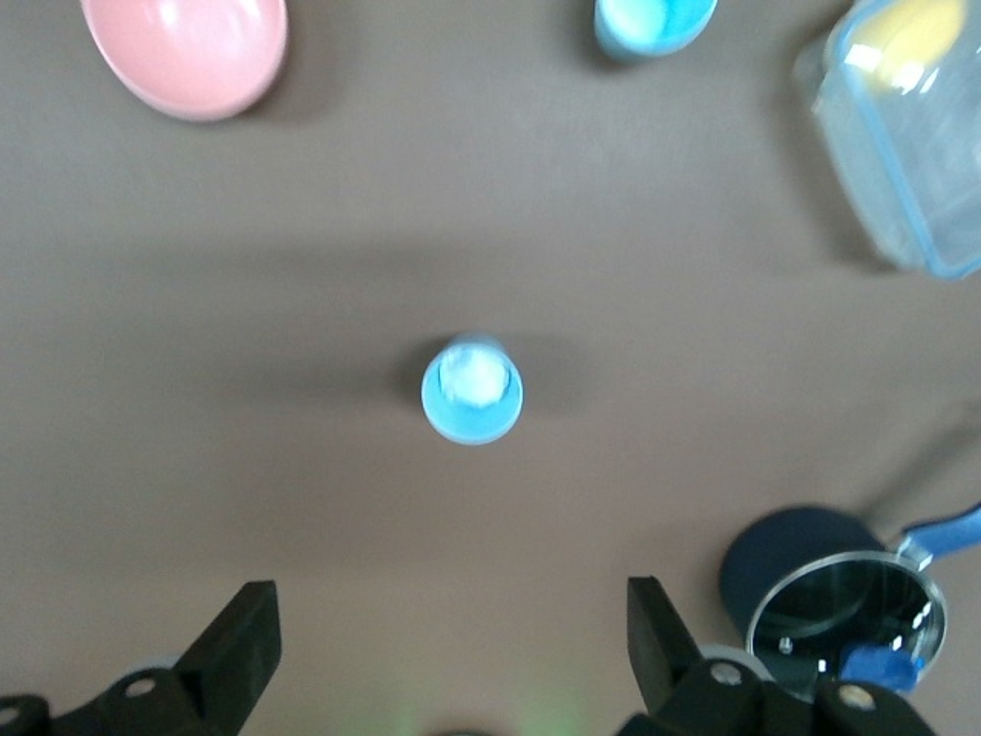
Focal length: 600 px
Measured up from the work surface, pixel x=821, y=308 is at 0.00m.
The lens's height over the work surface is 0.50m.
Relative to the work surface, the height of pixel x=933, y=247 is 0.07m.
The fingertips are 0.36m off the work surface.
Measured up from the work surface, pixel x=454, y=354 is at 0.02m.
